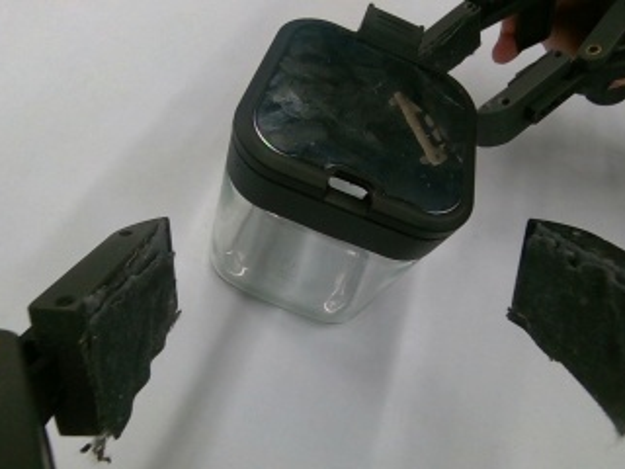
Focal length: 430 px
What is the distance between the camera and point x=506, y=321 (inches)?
8 in
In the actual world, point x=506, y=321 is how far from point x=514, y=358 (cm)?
2 cm
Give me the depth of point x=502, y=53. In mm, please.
239 mm
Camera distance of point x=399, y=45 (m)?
0.15 m
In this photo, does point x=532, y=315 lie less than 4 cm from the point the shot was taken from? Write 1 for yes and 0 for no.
0
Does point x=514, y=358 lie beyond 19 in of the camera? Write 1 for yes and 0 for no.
0
